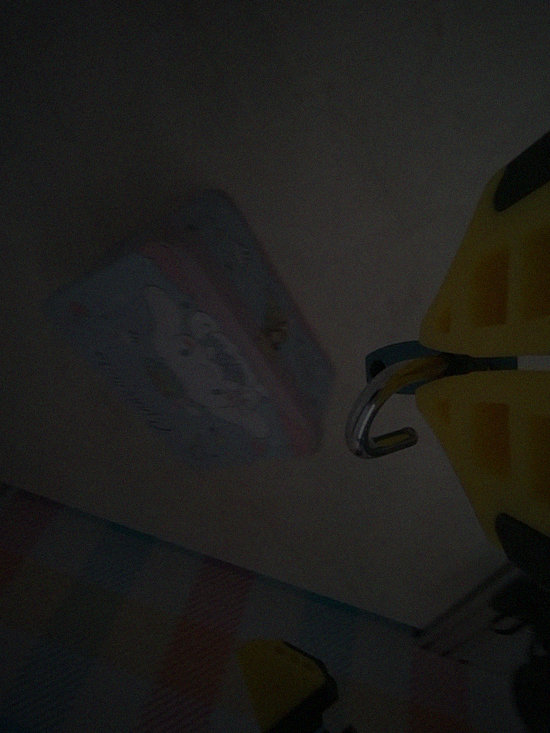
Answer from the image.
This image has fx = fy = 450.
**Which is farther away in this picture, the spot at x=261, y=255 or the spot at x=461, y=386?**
the spot at x=261, y=255

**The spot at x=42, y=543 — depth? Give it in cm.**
72.8 cm

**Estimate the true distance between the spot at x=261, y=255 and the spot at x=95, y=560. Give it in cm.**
63.6 cm

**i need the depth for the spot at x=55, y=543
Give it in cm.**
73.0 cm

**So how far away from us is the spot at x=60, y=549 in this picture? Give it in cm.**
72.5 cm

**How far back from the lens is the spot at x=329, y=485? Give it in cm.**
46.5 cm

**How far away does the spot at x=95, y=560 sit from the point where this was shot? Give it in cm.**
72.0 cm

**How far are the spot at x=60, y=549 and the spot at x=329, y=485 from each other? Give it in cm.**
51.2 cm

